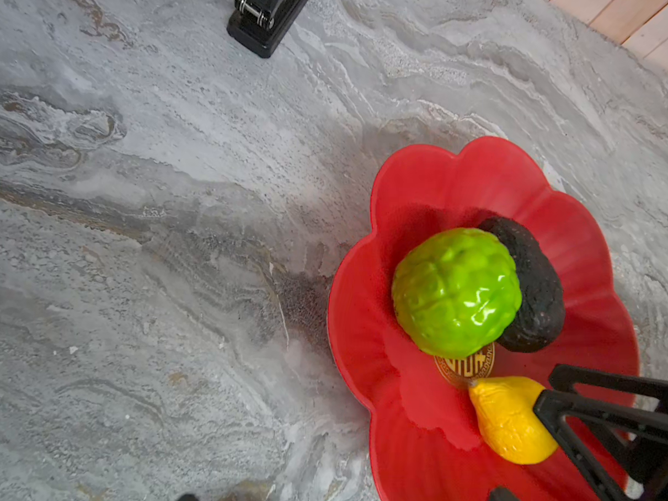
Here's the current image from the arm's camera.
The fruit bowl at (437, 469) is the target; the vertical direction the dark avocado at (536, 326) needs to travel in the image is down.
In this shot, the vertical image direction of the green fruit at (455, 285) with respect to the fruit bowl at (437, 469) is up.
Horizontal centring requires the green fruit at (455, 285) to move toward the left.
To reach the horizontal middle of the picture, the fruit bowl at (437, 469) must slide left.
